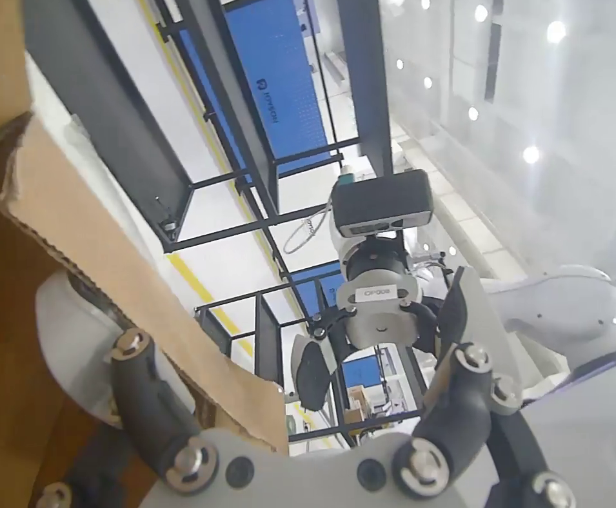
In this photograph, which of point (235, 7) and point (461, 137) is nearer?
point (235, 7)

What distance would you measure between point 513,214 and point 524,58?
8.034 feet

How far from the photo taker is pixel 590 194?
4.18m

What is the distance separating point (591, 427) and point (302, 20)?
2827 millimetres

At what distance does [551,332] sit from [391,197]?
394mm

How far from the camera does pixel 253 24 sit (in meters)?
2.28

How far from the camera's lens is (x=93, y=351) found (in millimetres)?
79

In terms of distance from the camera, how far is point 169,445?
6.5 cm

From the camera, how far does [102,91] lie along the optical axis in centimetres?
83.8

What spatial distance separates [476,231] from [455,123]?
2.11 m

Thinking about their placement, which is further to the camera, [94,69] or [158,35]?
[158,35]

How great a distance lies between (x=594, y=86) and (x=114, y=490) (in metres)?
5.55

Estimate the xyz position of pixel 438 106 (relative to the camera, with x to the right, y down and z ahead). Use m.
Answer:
(2.493, -2.832, 5.828)

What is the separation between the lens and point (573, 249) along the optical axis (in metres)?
4.67

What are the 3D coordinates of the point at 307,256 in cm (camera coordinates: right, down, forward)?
(-0.9, 3.7, 394.8)

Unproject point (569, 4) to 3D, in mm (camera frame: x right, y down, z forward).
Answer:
(3275, -3124, 3527)

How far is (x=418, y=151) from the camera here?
631.0cm

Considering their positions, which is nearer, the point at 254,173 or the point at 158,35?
the point at 254,173

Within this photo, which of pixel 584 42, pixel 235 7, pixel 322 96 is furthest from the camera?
pixel 584 42

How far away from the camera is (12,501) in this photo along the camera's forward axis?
188 mm

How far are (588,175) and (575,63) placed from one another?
1493mm

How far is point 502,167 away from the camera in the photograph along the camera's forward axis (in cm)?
536.3

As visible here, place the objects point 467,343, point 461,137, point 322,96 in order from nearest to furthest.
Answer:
1. point 467,343
2. point 322,96
3. point 461,137
